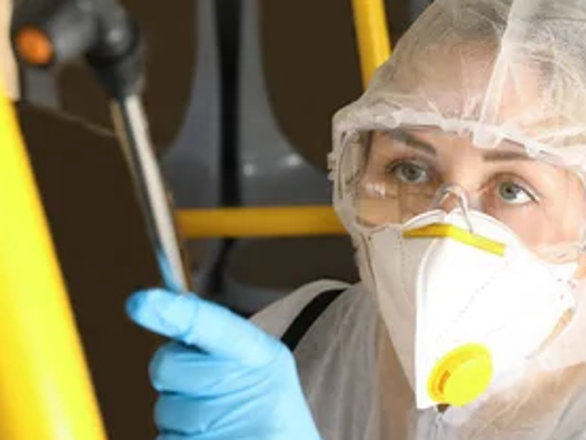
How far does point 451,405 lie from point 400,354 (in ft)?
0.30

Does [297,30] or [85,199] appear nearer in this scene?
[85,199]

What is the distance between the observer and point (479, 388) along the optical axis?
38.7 inches

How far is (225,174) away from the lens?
3525mm

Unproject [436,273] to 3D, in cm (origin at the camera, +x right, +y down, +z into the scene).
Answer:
(12, 4, 97)

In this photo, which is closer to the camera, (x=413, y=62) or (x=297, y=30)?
(x=413, y=62)

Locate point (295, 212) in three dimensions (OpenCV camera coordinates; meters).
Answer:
(0.00, -0.01, 1.56)

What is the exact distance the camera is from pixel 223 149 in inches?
139

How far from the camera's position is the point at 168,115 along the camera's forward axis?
132 inches

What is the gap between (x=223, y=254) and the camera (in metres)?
2.94

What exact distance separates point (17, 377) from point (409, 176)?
0.65 meters

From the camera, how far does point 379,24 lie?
5.06 ft

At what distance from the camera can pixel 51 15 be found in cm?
48

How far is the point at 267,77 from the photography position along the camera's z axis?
322 centimetres

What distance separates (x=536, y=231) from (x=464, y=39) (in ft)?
0.60

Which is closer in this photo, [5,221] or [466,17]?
[5,221]

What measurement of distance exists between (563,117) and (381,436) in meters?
0.36

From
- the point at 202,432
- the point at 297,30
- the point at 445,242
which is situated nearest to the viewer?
the point at 202,432

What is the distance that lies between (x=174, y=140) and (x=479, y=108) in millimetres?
2342

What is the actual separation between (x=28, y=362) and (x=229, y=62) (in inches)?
126

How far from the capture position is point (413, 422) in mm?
1140

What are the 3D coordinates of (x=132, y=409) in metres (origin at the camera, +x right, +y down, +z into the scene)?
(-0.19, 0.22, 1.42)

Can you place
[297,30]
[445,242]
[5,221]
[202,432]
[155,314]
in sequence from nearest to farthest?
[5,221]
[155,314]
[202,432]
[445,242]
[297,30]
